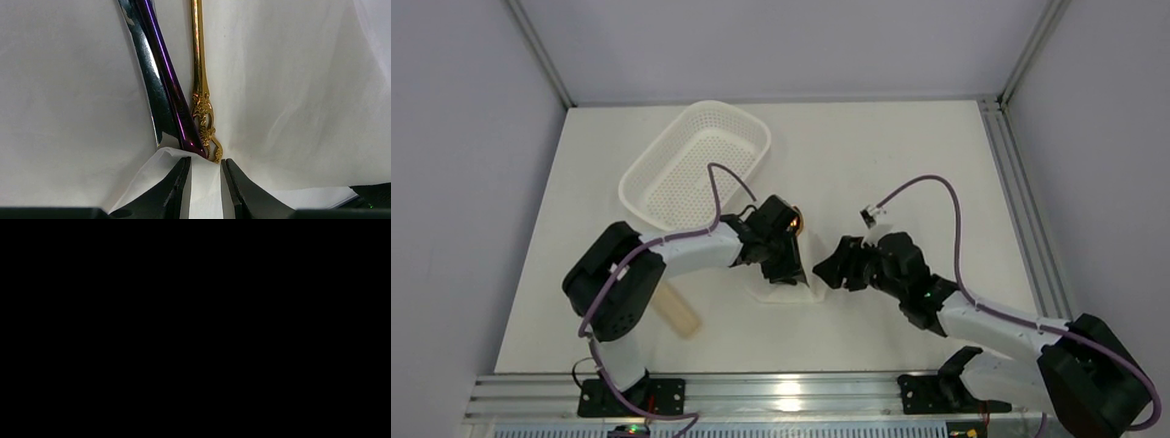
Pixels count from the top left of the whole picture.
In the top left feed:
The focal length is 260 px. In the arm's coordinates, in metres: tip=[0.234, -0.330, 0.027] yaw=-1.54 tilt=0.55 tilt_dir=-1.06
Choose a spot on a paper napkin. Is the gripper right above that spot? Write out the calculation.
Paper napkin: pixel (296, 93)
Going straight down, the gripper lands at: (198, 157)
Error right in the picture ≈ 0.073 m
Error up in the picture ≈ 0.025 m
Picture right, in the arm's axes = (cos(yaw), sin(yaw)) = (cos(-1.54), sin(-1.54)) = (0.031, -1.000)
Picture up, in the arm's axes = (-sin(yaw), cos(yaw)) = (1.000, 0.031)
Move = error right * picture right + error up * picture up = 0.073 * (0.031, -1.000) + 0.025 * (1.000, 0.031) = (0.027, -0.072) m
Goal = tip + move = (0.234, -0.330) + (0.027, -0.072) = (0.261, -0.402) m
Length of the move = sqrt(0.027^2 + (-0.072)^2) = 0.077 m
Lined up (within 0.02 m)? 0.077 >= 0.02, so no
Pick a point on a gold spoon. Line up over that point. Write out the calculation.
Gold spoon: pixel (195, 54)
Going straight down, the gripper lands at: (198, 157)
Error right in the picture ≈ 0.000 m
Error up in the picture ≈ 0.063 m
Picture right, in the arm's axes = (cos(yaw), sin(yaw)) = (cos(-1.54), sin(-1.54)) = (0.031, -1.000)
Picture up, in the arm's axes = (-sin(yaw), cos(yaw)) = (1.000, 0.031)
Move = error right * picture right + error up * picture up = 0.000 * (0.031, -1.000) + 0.063 * (1.000, 0.031) = (0.063, 0.002) m
Goal = tip + move = (0.234, -0.330) + (0.063, 0.002) = (0.297, -0.328) m
Length of the move = sqrt(0.063^2 + 0.002^2) = 0.063 m
Lined up before the move (within 0.02 m)? 0.063 >= 0.02, so no
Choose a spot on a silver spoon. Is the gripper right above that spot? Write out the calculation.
Silver spoon: pixel (141, 61)
Going straight down, the gripper lands at: (198, 157)
Error right in the picture ≈ -0.025 m
Error up in the picture ≈ 0.064 m
Picture right, in the arm's axes = (cos(yaw), sin(yaw)) = (cos(-1.54), sin(-1.54)) = (0.031, -1.000)
Picture up, in the arm's axes = (-sin(yaw), cos(yaw)) = (1.000, 0.031)
Move = error right * picture right + error up * picture up = -0.025 * (0.031, -1.000) + 0.064 * (1.000, 0.031) = (0.063, 0.027) m
Goal = tip + move = (0.234, -0.330) + (0.063, 0.027) = (0.297, -0.303) m
Length of the move = sqrt(0.063^2 + 0.027^2) = 0.069 m
Lined up (within 0.02 m)? 0.069 >= 0.02, so no
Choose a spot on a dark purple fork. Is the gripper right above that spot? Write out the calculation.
Dark purple fork: pixel (158, 54)
Going straight down, the gripper lands at: (198, 157)
Error right in the picture ≈ -0.018 m
Error up in the picture ≈ 0.067 m
Picture right, in the arm's axes = (cos(yaw), sin(yaw)) = (cos(-1.54), sin(-1.54)) = (0.031, -1.000)
Picture up, in the arm's axes = (-sin(yaw), cos(yaw)) = (1.000, 0.031)
Move = error right * picture right + error up * picture up = -0.018 * (0.031, -1.000) + 0.067 * (1.000, 0.031) = (0.066, 0.020) m
Goal = tip + move = (0.234, -0.330) + (0.066, 0.020) = (0.300, -0.310) m
Length of the move = sqrt(0.066^2 + 0.020^2) = 0.069 m
Lined up (within 0.02 m)? 0.069 >= 0.02, so no
